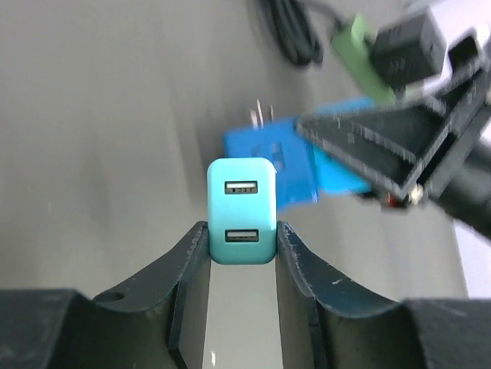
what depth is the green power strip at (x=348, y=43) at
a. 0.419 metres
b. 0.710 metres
a. 0.419 metres
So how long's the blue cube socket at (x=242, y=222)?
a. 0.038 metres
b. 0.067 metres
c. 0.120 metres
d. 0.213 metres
a. 0.038 metres
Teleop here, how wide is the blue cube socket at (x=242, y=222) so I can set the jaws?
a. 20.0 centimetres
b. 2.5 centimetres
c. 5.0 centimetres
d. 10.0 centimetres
b. 2.5 centimetres
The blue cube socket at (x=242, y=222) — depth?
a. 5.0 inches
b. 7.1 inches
a. 5.0 inches
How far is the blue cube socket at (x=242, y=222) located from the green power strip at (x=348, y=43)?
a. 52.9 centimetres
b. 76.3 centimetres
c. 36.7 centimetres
c. 36.7 centimetres
